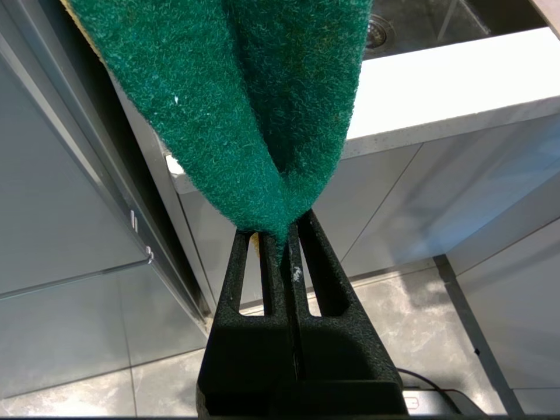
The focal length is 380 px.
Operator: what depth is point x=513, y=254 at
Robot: 0.912 meters
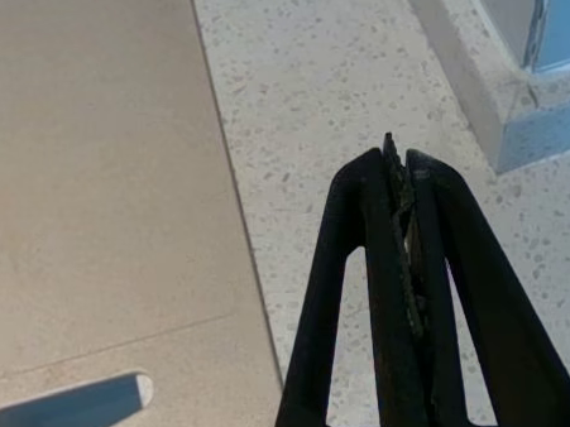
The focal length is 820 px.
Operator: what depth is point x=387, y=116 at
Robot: 0.373 meters
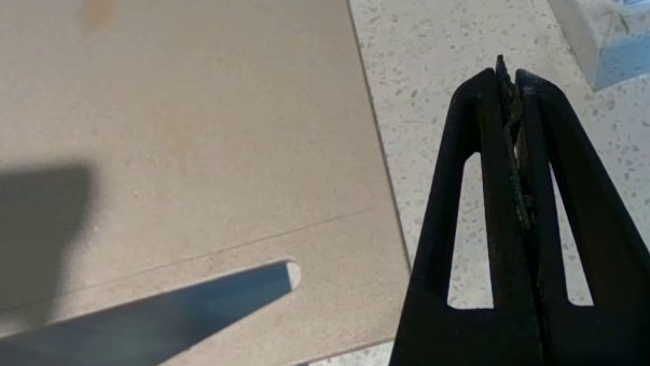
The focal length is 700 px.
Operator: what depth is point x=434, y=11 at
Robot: 0.377 meters
